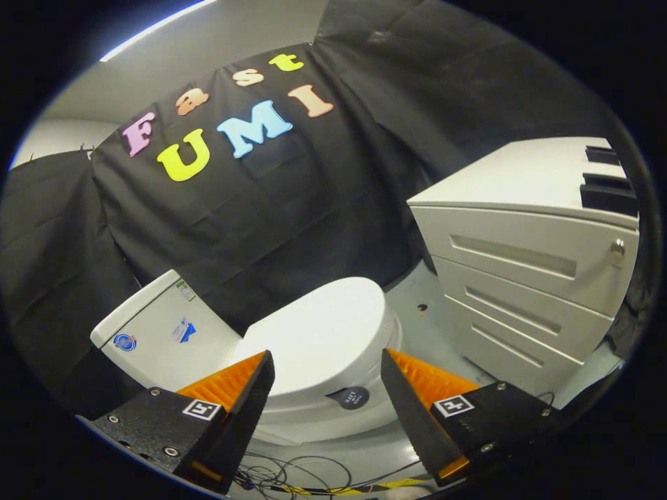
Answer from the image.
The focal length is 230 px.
The distance from the camera to the tank seen at (x=163, y=333) is 384 mm.
Straight-line distance, the white drawer cabinet seen at (x=526, y=278) to the pale floor seen at (x=421, y=312): 761 mm.
Along the optical axis, the pale floor seen at (x=421, y=312) is offset behind the point at (x=458, y=367) by 355 mm.
The white drawer cabinet seen at (x=526, y=278) lies at roughly 222 mm from the camera.
Ranking the point at (x=358, y=148) and the point at (x=417, y=135) by depth, the farther comes out as the point at (x=358, y=148).
